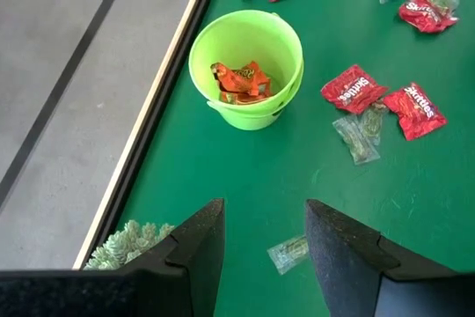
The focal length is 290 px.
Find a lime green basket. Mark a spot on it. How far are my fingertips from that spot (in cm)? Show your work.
Where the fingertips would meet: pixel (266, 211), depth: about 11.0 cm
Lime green basket: pixel (248, 35), depth: about 41.8 cm
Forward = object depth - fingertip depth = 41.8 - 11.0 = 30.8 cm
Right of the fingertips: about 0.2 cm
Down from the fingertips: about -20.4 cm
Straight-line distance = sqrt(forward^2 + right^2 + down^2) = sqrt(30.8^2 + 0.2^2 + (-20.4)^2) = 36.9 cm
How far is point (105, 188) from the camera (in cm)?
137.4
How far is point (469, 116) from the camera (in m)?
0.426
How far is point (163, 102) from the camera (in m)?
0.482
